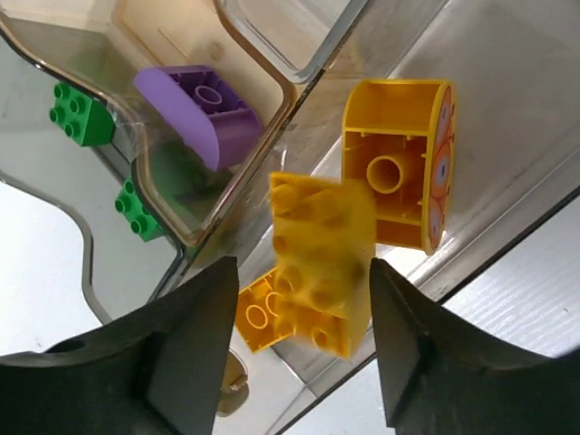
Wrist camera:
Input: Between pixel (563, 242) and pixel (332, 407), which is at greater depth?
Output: Pixel (332, 407) is the farther one.
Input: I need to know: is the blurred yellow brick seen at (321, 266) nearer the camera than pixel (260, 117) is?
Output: yes
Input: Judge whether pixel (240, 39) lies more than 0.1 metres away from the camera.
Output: yes
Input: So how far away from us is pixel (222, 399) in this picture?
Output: Pixel (222, 399) sits about 0.222 metres away.
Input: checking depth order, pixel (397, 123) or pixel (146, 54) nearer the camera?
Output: Closer: pixel (397, 123)
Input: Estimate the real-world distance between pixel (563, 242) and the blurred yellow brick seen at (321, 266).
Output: The distance is about 0.098 metres.
